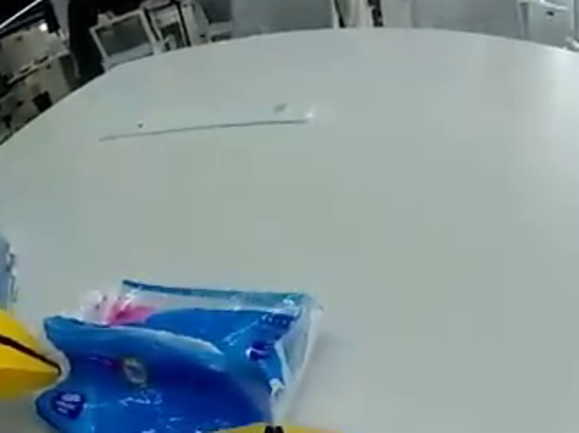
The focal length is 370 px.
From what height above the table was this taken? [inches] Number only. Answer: 6.3
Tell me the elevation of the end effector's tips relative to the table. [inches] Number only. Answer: 1.2
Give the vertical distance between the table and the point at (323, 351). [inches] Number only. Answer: 0.0
